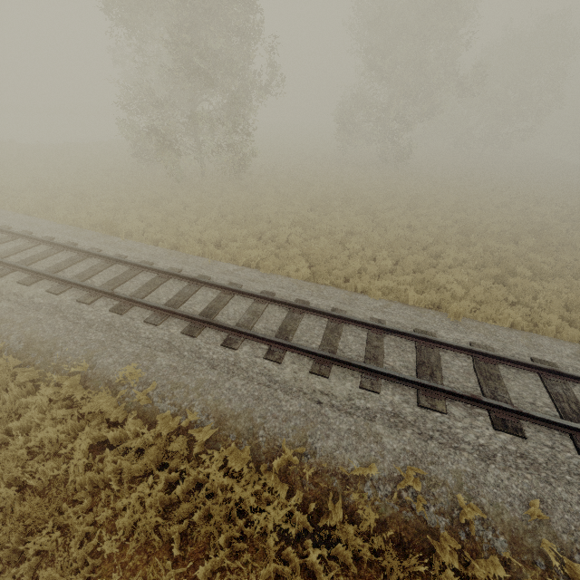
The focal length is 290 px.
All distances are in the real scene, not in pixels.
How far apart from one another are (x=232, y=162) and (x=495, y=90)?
31.9m

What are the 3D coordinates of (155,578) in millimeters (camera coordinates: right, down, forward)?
(-1867, 4005, 4023)

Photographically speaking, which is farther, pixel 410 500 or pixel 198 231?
pixel 198 231

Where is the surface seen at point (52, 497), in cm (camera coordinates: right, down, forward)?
(-386, 337, 470)

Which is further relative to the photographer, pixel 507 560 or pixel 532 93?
pixel 532 93

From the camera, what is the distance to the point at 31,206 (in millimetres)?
13797

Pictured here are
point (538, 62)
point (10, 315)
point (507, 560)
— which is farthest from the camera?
point (538, 62)

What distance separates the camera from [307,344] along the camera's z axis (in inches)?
277

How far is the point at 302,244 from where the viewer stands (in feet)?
41.3

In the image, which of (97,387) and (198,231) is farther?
(198,231)

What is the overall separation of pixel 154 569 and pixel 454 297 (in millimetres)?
10248

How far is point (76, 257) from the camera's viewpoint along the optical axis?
375 inches

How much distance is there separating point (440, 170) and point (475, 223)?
16308 mm

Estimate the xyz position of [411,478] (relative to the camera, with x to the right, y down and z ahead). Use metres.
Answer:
(1.93, 2.99, 4.59)

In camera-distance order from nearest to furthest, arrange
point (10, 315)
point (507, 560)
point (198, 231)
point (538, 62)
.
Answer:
point (507, 560), point (10, 315), point (198, 231), point (538, 62)

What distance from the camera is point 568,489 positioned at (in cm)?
485

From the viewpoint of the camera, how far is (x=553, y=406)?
19.8 feet

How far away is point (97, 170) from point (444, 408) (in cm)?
2439

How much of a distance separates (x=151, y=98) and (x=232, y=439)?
1909 cm

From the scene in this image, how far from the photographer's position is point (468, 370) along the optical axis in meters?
6.72

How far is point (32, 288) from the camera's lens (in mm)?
8102

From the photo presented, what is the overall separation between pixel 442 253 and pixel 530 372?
756cm

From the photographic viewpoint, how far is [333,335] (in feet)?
23.9
